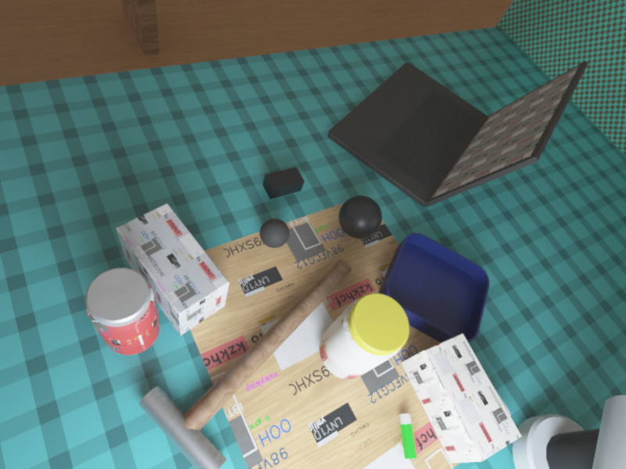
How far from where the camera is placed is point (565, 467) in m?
0.481

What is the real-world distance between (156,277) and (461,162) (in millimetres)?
562

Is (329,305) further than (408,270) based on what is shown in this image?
No

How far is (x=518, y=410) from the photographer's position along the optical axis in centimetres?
56.9

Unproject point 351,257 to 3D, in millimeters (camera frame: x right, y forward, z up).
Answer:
(59, 625, -35)

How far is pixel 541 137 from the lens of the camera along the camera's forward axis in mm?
578

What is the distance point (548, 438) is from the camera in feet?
1.714

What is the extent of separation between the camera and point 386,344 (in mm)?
429

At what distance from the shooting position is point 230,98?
2.395 feet

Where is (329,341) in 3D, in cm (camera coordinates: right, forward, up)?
(2.0, 49.6, -13.1)

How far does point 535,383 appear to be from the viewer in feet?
1.958

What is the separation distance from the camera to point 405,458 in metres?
0.492

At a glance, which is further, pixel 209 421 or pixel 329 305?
pixel 329 305

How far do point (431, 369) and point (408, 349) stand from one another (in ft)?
0.243

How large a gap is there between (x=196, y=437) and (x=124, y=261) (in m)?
0.241

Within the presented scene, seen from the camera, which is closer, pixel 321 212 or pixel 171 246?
pixel 171 246

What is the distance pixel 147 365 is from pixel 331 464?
245mm
